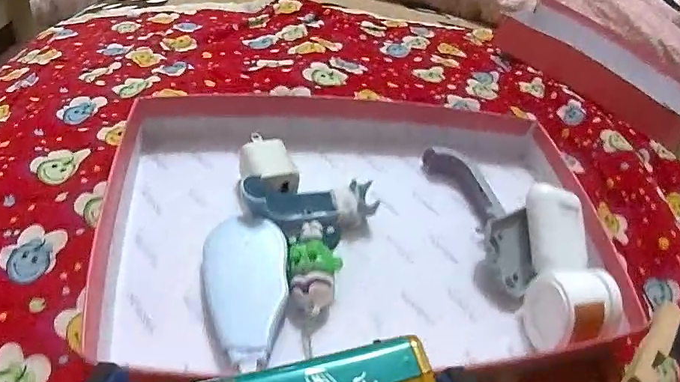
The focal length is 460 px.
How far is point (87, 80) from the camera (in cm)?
36.4
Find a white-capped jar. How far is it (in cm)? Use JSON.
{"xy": [571, 310], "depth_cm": 18.2}
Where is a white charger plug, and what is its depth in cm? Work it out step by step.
Pixel: (268, 164)
Edge pixels: (239, 155), (297, 169)
Span in pixels = sqrt((297 - 239)^2 + (169 - 155)^2) = 60 px
Physical span ≈ 3.3 cm
Depth = focal length * physical span / span in pixels = 460 * 3.3 / 60 = 25.3 cm
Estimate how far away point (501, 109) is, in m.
0.368
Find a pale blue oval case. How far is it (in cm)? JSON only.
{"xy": [241, 287], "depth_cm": 20.4}
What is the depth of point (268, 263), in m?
0.213
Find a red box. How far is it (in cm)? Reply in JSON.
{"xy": [118, 186], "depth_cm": 22.8}
